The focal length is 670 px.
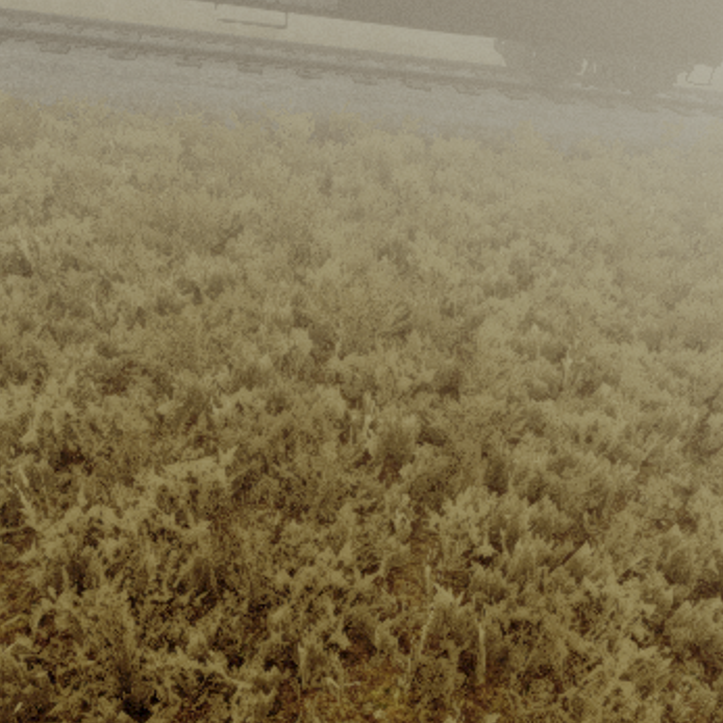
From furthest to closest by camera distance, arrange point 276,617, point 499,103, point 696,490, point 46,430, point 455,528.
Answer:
point 499,103 → point 696,490 → point 46,430 → point 455,528 → point 276,617

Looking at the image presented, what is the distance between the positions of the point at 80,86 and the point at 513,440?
29.3ft

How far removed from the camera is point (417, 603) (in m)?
4.14

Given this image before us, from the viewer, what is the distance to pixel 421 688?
142 inches

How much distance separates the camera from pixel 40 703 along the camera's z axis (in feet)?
11.5

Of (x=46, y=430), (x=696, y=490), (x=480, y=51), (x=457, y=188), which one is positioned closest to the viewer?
(x=46, y=430)

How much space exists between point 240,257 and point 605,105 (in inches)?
393

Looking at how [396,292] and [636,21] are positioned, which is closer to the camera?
[396,292]

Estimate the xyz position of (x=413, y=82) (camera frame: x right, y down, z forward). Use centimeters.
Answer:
(107, -540, 1289)

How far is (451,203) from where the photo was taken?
839 centimetres

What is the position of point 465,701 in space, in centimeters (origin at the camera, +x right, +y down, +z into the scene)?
(59, 188, 365)

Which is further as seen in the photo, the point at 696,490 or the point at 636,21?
the point at 636,21

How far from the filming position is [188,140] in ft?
31.2

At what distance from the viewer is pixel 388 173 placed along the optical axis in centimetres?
993

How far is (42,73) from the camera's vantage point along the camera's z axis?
10853 mm

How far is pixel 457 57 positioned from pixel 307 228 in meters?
12.0

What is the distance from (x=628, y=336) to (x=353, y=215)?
3.92m

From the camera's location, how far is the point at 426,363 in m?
5.73

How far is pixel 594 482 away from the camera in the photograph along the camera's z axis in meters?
4.79

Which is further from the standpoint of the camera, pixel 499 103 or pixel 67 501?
pixel 499 103

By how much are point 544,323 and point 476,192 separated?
345 centimetres

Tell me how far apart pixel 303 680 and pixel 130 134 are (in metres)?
7.88

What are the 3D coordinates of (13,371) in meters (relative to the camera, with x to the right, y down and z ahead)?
(-2.63, 0.08, 5.39)
